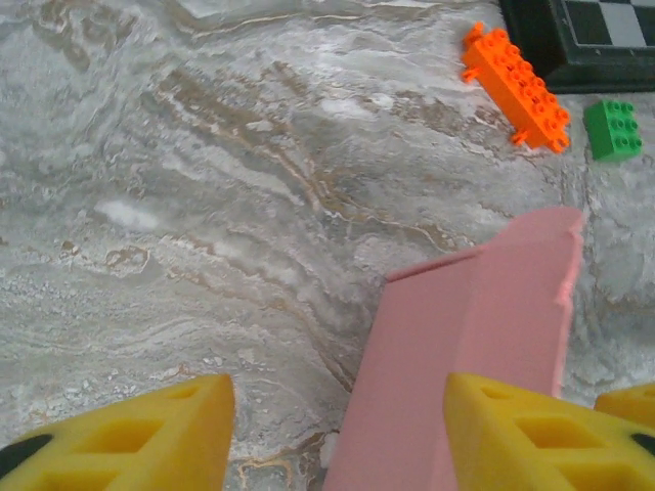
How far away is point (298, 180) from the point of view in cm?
26.0

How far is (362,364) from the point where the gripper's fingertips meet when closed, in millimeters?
154

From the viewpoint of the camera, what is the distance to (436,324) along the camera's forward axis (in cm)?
18.6

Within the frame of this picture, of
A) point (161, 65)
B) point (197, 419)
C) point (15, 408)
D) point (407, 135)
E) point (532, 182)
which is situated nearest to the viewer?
point (197, 419)

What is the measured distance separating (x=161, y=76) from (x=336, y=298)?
0.175 m

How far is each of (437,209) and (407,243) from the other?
37 mm

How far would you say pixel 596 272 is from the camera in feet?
1.053

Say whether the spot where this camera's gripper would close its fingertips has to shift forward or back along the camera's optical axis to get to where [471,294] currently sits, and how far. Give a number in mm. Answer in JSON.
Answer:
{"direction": "forward", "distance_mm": 77}

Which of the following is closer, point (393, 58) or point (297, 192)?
point (297, 192)

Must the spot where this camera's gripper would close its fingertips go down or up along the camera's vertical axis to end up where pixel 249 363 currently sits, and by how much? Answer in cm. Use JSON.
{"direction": "down", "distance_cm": 3.2}

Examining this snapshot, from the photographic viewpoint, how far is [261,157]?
256 millimetres

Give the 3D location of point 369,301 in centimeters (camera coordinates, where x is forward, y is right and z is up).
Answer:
(25.8, 2.4, -3.5)

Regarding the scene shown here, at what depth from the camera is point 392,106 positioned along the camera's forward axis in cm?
29.4

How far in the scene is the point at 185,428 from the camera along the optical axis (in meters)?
0.067

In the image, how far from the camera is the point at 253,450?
0.721 feet

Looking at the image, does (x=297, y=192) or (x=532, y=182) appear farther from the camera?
(x=532, y=182)

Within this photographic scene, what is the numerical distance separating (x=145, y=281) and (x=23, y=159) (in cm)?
9.3

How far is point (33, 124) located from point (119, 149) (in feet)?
0.148

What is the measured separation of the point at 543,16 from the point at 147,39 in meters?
0.295

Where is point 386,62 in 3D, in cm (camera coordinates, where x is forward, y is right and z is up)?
(30.0, 4.0, 13.8)

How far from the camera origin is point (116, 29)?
0.799 feet

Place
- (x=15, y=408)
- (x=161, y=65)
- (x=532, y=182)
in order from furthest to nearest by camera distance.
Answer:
(x=532, y=182) → (x=161, y=65) → (x=15, y=408)

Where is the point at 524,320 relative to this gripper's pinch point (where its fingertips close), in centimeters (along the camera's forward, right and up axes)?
(4.6, 6.6, 0.9)

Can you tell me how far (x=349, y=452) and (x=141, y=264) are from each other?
0.502 ft

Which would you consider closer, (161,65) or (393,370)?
(393,370)

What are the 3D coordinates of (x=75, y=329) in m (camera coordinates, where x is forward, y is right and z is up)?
(0.206, -0.133, -0.043)

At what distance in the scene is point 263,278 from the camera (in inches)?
9.46
